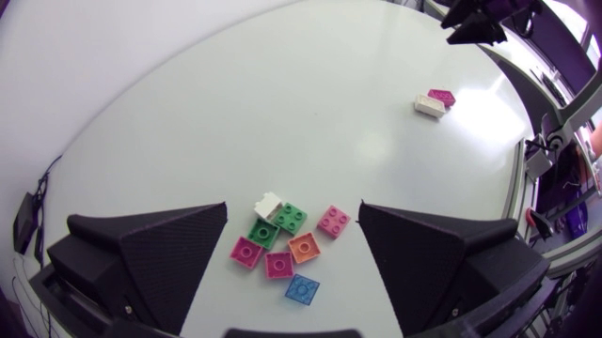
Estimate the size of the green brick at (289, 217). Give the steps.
Physical size ≈ 3.3 cm
Edges: (279, 211), (301, 225)
Apparent size = √((301 - 279)² + (225 - 211)²) = 26 px
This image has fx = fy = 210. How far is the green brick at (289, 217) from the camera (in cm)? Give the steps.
Depth = focal length · physical size / apparent size = 210 · 3.3 / 26 = 26.7 cm
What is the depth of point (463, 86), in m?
0.410
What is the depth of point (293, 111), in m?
0.377
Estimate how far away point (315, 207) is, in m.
0.285
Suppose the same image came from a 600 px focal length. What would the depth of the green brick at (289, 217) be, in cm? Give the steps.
Depth = focal length · physical size / apparent size = 600 · 3.3 / 26 = 76.2 cm
